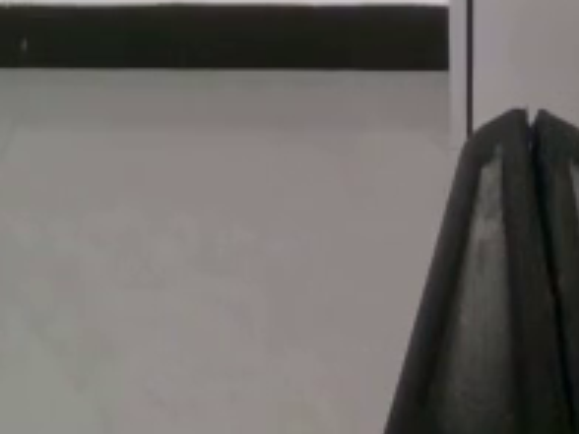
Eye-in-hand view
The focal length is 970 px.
Depth estimate for the spot at pixel [370, 110], please.
(A) 214.2 cm (B) 72.1 cm (C) 149.0 cm (D) 103.7 cm
B
Need to know if the spot at pixel [293, 1] is further from the camera than the spot at pixel [347, 385].
(A) Yes (B) No
A
Depth estimate for the spot at pixel [4, 22], please.
(A) 36.7 cm (B) 75.3 cm (C) 318.3 cm (D) 154.9 cm
B
Judging from the image, how far is the spot at pixel [370, 110] from the spot at pixel [293, 1]?
(A) 43.0 cm (B) 9.8 cm (C) 90.3 cm (D) 20.5 cm
B
I need to know which is nearer the camera, the spot at pixel [370, 60] or the spot at pixel [409, 279].
(A) the spot at pixel [409, 279] (B) the spot at pixel [370, 60]
A
I'd like the distance from the camera to the spot at pixel [158, 332].
(A) 36.3 cm (B) 64.2 cm
B
